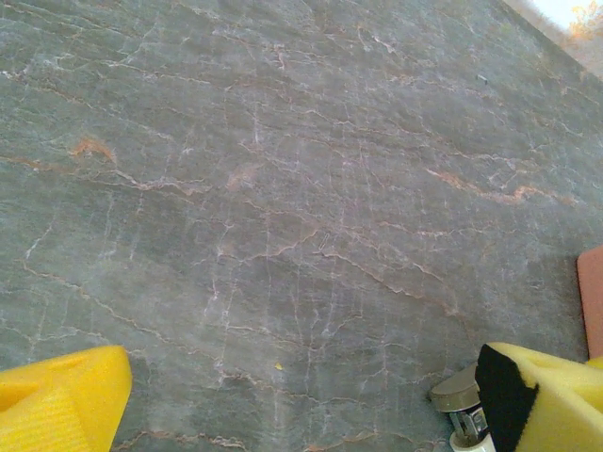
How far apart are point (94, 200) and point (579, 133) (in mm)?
467

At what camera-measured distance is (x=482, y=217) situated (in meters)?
0.280

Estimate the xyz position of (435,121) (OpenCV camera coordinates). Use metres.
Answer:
(0.113, -0.086, 0.299)

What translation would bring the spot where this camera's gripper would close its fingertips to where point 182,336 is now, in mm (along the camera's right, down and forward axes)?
(-53, 15, 73)

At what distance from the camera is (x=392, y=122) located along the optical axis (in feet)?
0.908

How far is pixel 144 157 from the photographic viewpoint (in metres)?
0.189

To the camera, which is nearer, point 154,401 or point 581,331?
point 154,401

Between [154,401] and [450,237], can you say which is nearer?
[154,401]

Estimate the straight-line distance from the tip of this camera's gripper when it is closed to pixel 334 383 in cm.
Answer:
10.5

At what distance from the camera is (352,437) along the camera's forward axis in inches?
7.12

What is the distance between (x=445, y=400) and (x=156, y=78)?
0.235 metres

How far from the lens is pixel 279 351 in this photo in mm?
182

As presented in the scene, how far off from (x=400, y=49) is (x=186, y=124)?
210mm

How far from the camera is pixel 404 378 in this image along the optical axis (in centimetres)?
20.4

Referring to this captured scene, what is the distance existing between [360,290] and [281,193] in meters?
0.072

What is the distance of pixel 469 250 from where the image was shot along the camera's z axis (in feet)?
0.857

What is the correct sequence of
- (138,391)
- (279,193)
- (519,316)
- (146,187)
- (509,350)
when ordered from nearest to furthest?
(509,350) → (138,391) → (146,187) → (279,193) → (519,316)

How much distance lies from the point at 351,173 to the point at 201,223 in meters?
0.105

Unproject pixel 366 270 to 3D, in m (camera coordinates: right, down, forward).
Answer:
(0.041, 0.026, 0.219)

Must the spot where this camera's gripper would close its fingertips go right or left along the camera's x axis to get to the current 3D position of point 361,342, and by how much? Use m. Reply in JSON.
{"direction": "right", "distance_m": 0.034}

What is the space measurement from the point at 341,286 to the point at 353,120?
0.122 meters

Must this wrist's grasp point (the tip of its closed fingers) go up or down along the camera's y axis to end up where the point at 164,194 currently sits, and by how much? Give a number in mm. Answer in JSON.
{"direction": "up", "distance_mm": 51}

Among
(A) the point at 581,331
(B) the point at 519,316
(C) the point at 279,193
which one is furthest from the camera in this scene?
(A) the point at 581,331

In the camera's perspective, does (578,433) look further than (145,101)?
No

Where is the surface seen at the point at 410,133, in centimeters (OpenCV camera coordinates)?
(8.6, -7.1, 28.1)

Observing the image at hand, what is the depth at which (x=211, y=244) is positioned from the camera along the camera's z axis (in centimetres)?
18.7

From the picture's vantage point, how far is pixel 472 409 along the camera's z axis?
0.190 meters
